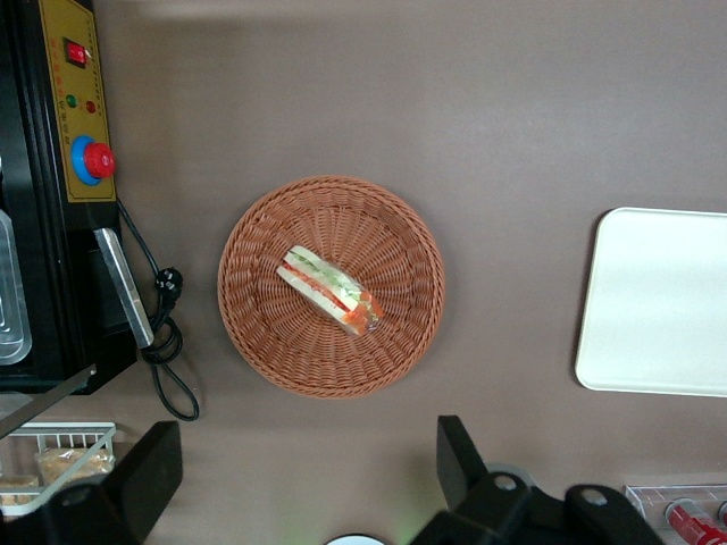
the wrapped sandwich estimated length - 15.1 centimeters.
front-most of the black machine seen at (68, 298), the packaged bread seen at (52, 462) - The black machine.
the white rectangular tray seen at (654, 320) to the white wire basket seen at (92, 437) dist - 84.8 centimeters.
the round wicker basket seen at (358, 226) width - 28.8 centimeters.
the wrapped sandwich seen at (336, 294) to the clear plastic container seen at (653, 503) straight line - 57.5 centimeters.
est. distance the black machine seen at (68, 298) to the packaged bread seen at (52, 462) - 33.1 centimeters.
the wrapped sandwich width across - 5.6 centimeters.
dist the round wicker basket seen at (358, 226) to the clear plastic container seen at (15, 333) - 41.1 centimeters.
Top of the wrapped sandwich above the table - 7.2 centimeters.
